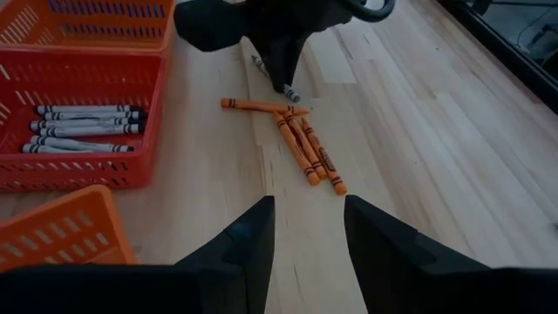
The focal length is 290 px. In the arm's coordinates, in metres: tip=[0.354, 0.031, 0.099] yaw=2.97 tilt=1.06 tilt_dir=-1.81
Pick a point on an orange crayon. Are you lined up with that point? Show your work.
Orange crayon: pixel (289, 118)
Where the gripper would land, going straight down: (277, 288)
Offset right in the image ≈ 0.010 m
Offset up in the image ≈ 0.160 m
Image right, in the arm's axes = (cos(yaw), sin(yaw)) = (cos(2.97), sin(2.97)) = (-0.985, 0.171)
Image up, in the arm's axes = (-sin(yaw), cos(yaw)) = (-0.171, -0.985)
Move = offset right × image right + offset up × image up = 0.010 × (-0.985, 0.171) + 0.160 × (-0.171, -0.985) = (-0.037, -0.156) m
New position = tip + move = (0.354, 0.031) + (-0.037, -0.156) = (0.317, -0.125) m
Length of the move = √((-0.037)² + (-0.156)²) = 0.160 m
Lined up (within 0.02 m)? 0.160 ≥ 0.02, so no
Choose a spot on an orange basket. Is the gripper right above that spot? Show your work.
Orange basket: pixel (68, 232)
Where the gripper would land, going straight down: (277, 288)
Offset right in the image ≈ -0.129 m
Offset up in the image ≈ 0.018 m
Image right, in the arm's axes = (cos(yaw), sin(yaw)) = (cos(2.97), sin(2.97)) = (-0.985, 0.171)
Image up, in the arm's axes = (-sin(yaw), cos(yaw)) = (-0.171, -0.985)
Move = offset right × image right + offset up × image up = -0.129 × (-0.985, 0.171) + 0.018 × (-0.171, -0.985) = (0.124, -0.040) m
New position = tip + move = (0.354, 0.031) + (0.124, -0.040) = (0.478, -0.009) m
Length of the move = √(0.124² + (-0.040)²) = 0.130 m
Lined up (within 0.02 m)? 0.130 ≥ 0.02, so no
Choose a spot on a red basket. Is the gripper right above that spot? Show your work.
Red basket: pixel (47, 78)
Where the gripper would land, going straight down: (277, 288)
Offset right in the image ≈ -0.207 m
Offset up in the image ≈ 0.155 m
Image right, in the arm's axes = (cos(yaw), sin(yaw)) = (cos(2.97), sin(2.97)) = (-0.985, 0.171)
Image up, in the arm's axes = (-sin(yaw), cos(yaw)) = (-0.171, -0.985)
Move = offset right × image right + offset up × image up = -0.207 × (-0.985, 0.171) + 0.155 × (-0.171, -0.985) = (0.177, -0.188) m
New position = tip + move = (0.354, 0.031) + (0.177, -0.188) = (0.531, -0.157) m
Length of the move = √(0.177² + (-0.188)²) = 0.258 m
Lined up (within 0.02 m)? 0.258 ≥ 0.02, so no
